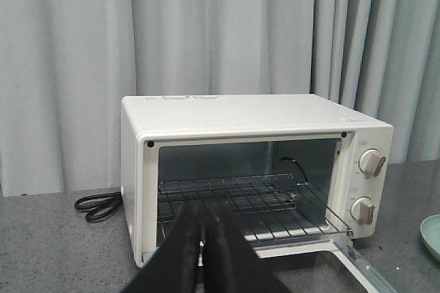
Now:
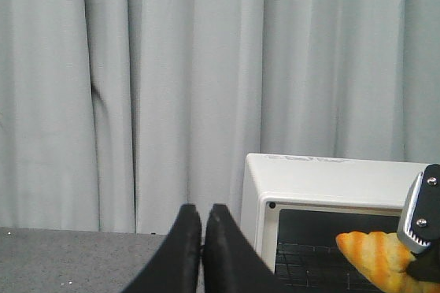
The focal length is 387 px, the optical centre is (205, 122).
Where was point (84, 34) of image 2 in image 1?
out of view
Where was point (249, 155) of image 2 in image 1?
[124, 98]
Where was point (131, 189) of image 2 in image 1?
out of view
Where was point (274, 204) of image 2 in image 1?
[152, 143]
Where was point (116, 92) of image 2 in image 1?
out of view
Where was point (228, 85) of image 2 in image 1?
[95, 23]
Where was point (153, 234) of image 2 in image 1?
[24, 195]
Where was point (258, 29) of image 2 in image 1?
out of view
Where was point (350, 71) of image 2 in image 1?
[220, 8]
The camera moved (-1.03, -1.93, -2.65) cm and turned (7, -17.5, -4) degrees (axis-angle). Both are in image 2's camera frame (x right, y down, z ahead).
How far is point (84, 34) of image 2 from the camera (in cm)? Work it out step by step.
Same point in image 1: out of view, so can't triangulate
Depth by eye ~ 71.9 cm
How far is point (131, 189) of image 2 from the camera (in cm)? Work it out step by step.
Same point in image 1: out of view, so can't triangulate
Depth by eye ~ 77.6 cm
